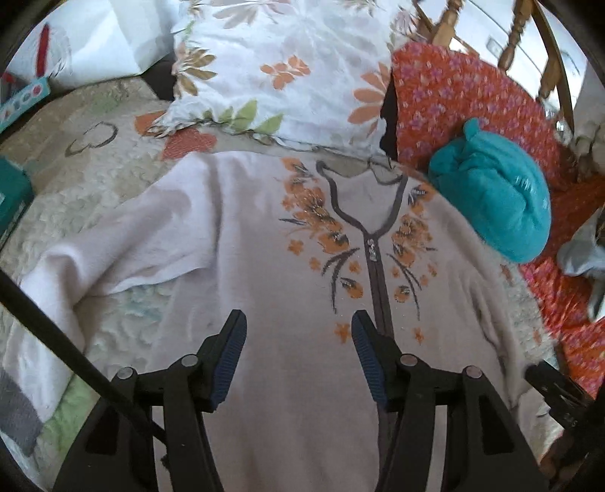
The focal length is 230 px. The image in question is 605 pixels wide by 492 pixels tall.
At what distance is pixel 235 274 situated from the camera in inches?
8.04

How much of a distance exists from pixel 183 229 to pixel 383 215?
0.257m

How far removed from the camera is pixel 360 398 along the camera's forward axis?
0.159 metres

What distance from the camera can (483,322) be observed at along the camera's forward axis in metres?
0.202

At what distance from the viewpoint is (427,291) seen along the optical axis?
0.775ft

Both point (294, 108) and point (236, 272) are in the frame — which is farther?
point (294, 108)

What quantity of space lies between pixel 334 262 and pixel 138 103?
1.740 ft

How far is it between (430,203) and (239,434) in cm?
41.2

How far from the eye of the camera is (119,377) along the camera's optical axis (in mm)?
57

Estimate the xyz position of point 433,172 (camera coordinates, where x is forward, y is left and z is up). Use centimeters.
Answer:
(43.3, -29.8, 18.2)

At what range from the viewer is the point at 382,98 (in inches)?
13.11

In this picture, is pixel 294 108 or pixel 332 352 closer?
pixel 332 352

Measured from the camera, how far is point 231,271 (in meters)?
0.205

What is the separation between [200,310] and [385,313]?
0.561 feet

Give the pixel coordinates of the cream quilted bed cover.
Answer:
(94, 189)

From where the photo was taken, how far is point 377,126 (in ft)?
1.305

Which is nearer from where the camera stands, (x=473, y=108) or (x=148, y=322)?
(x=148, y=322)

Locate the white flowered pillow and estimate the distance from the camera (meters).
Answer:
[287,72], 0.287 meters

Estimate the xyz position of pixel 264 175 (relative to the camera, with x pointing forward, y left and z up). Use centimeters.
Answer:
(29.8, 4.7, 10.6)
